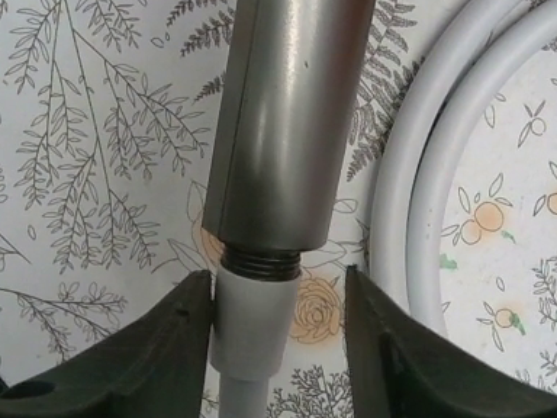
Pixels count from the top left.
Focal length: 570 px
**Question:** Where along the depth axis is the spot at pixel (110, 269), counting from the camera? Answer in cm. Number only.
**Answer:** 22.4

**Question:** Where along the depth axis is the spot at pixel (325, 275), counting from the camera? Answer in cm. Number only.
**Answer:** 22.9

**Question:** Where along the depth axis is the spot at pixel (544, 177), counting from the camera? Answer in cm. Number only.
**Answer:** 23.1

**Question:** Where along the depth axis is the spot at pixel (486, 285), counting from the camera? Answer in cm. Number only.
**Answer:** 23.3

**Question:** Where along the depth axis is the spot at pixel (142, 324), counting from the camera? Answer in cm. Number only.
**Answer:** 10.4

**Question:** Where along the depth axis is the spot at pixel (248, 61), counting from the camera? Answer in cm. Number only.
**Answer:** 12.5

